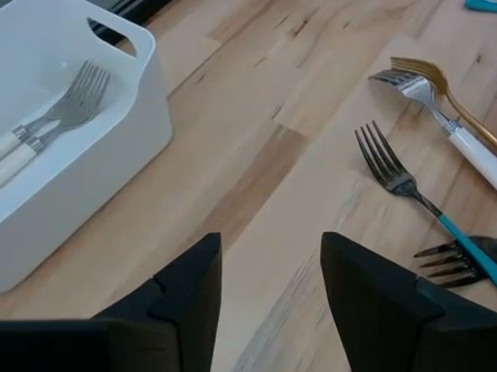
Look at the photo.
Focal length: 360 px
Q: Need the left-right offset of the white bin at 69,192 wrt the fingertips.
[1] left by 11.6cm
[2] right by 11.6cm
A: [1]
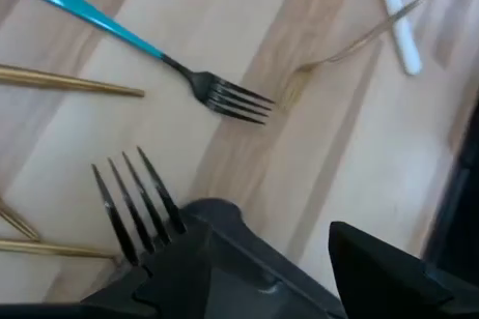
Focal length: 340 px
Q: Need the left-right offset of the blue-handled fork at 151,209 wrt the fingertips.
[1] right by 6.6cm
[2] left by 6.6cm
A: [2]
